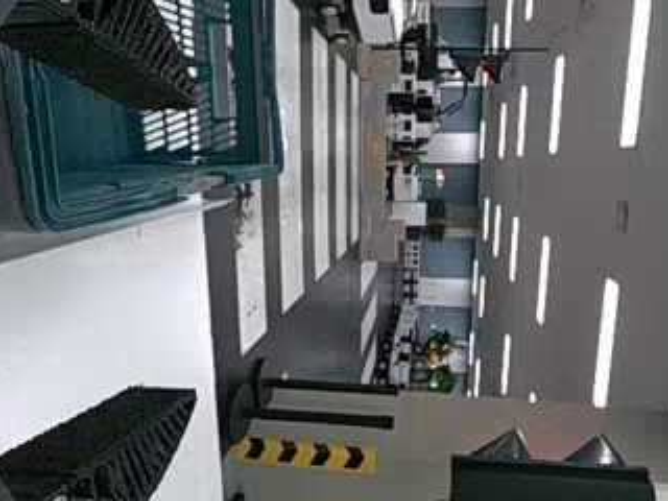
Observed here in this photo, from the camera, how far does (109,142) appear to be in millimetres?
452

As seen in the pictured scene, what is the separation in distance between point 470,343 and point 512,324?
11.532 ft

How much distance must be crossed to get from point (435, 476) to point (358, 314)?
437.2cm

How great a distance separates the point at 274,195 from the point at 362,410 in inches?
61.28

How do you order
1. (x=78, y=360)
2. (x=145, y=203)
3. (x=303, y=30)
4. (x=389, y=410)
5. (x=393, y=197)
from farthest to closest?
(x=393, y=197)
(x=303, y=30)
(x=389, y=410)
(x=78, y=360)
(x=145, y=203)

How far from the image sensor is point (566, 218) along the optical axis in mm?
5218

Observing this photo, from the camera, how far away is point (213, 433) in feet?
2.286

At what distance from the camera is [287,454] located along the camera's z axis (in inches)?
99.77

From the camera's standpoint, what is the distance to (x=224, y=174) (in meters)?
0.363

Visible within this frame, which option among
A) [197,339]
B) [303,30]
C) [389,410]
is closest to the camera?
[197,339]

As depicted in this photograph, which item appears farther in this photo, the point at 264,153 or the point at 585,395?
the point at 585,395

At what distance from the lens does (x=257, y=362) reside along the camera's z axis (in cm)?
290.3

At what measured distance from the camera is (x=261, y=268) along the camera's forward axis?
9.598ft

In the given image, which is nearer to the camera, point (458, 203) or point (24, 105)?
point (24, 105)

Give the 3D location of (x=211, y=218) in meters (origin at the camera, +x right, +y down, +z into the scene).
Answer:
(-0.587, -0.158, 2.250)

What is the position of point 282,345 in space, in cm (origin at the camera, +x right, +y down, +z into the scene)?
(-37.0, 70.2, 338.6)

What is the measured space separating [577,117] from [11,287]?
18.720 ft

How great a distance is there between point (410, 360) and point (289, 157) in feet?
24.548

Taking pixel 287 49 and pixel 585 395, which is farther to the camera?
pixel 585 395

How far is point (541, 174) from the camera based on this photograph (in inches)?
255.26

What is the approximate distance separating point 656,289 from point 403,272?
29.257 feet

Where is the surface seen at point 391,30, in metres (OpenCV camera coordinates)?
(0.538, -2.054, 4.161)

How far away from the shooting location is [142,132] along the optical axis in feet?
1.568
